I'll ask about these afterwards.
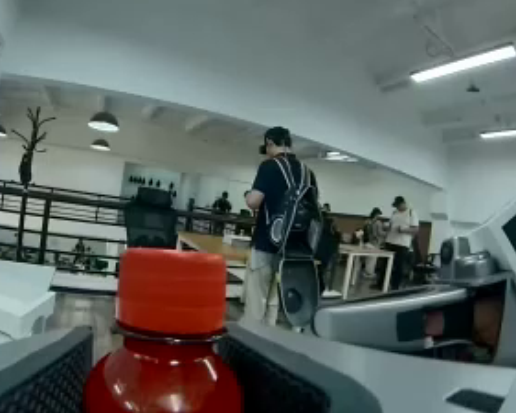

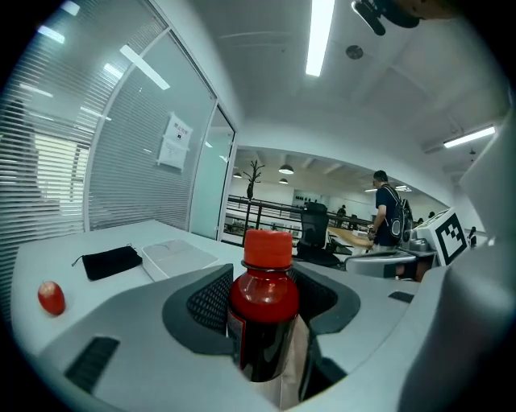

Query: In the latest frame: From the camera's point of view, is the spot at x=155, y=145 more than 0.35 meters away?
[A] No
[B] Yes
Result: B
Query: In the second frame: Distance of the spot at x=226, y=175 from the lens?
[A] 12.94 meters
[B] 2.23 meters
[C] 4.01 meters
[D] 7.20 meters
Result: B
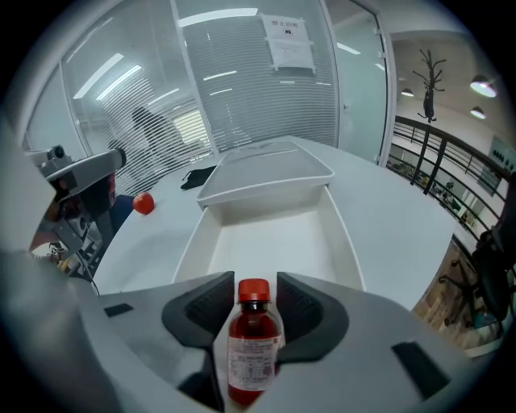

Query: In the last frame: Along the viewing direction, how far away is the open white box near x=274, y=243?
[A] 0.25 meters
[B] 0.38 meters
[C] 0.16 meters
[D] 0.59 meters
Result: C
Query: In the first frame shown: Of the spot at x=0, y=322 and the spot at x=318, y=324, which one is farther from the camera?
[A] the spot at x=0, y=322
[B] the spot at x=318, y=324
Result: A
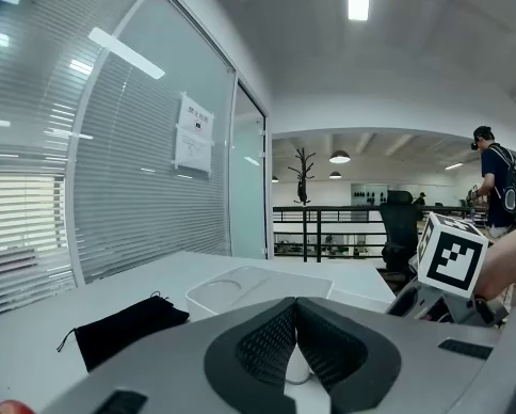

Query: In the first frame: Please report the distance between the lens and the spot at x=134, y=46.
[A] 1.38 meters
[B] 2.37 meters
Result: B
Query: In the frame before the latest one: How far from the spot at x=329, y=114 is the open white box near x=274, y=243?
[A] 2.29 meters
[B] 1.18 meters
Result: B
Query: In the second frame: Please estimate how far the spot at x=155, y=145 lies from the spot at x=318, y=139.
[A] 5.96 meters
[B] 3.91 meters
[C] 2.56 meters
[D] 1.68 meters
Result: C
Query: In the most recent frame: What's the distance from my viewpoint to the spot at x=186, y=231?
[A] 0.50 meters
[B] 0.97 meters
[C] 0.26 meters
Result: B
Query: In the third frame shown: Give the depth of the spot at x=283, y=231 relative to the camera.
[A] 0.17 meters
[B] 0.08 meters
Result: A
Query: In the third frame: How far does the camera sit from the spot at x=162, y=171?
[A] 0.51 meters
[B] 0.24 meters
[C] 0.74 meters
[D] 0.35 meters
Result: C
